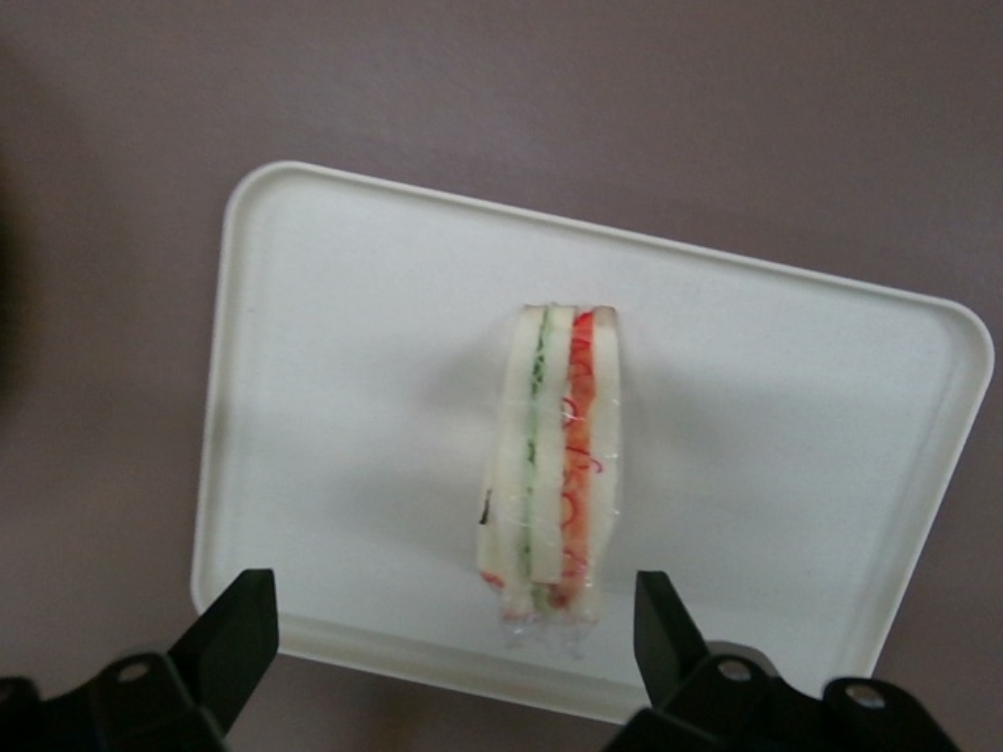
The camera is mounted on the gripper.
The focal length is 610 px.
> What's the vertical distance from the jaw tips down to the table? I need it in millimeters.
158 mm
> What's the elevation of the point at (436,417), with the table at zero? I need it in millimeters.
0 mm
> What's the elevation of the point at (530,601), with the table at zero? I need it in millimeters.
73 mm
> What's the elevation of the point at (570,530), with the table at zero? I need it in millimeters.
71 mm
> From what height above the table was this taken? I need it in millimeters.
305 mm
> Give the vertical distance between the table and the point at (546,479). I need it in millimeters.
66 mm
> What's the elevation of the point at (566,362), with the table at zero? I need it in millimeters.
39 mm
